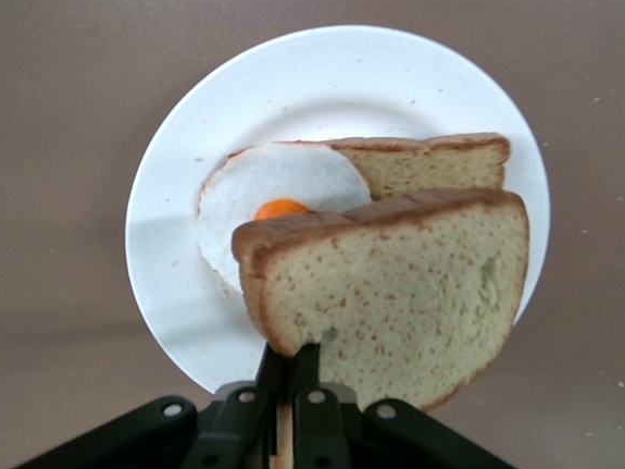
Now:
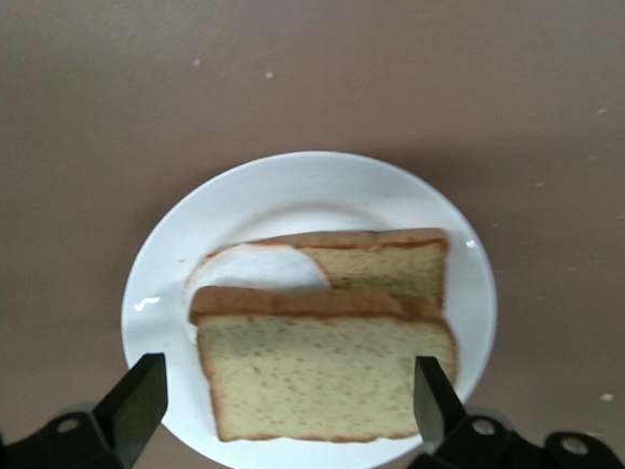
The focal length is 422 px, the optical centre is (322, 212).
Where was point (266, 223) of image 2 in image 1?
[298, 123]
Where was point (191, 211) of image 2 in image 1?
[215, 96]
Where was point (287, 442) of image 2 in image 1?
hidden
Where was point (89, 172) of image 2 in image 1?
[89, 55]
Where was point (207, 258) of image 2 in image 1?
[228, 158]
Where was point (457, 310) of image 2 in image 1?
hidden
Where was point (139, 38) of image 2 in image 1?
out of view
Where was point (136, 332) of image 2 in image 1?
[141, 245]
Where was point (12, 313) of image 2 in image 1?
out of view
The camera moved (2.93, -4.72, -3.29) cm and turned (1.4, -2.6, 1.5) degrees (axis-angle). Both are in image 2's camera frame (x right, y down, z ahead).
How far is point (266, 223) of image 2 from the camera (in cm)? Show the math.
Same point in image 1: (298, 123)
Lens distortion: small
With the camera's turn undone = (298, 123) rotated by (-1.4, 2.6, -1.5) degrees = (315, 134)
Shift in y = 134 − 223 = -89 px
Pixels from centre = 134 − 212 = -78 px
Depth = (focal length × move down − pixels from centre × move ahead) ÷ shift = (422 × (-4.72) − (-78) × (-3.29)) ÷ (-89) = (-1991.84 − 256.62) ÷ (-89) = -2248.46 ÷ (-89) = 25.3 cm
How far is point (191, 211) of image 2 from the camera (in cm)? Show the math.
Same point in image 1: (215, 96)
Lens distortion: small
With the camera's turn undone = (215, 96) rotated by (-1.4, 2.6, -1.5) degrees = (233, 111)
Shift in y = 111 − 211 = -100 px
Pixels from centre = 111 − 212 = -101 px
Depth = (focal length × move down − pixels from centre × move ahead) ÷ shift = (422 × (-4.72) − (-101) × (-3.29)) ÷ (-100) = (-1991.84 − 332.29) ÷ (-100) = -2324.13 ÷ (-100) = 23.2 cm
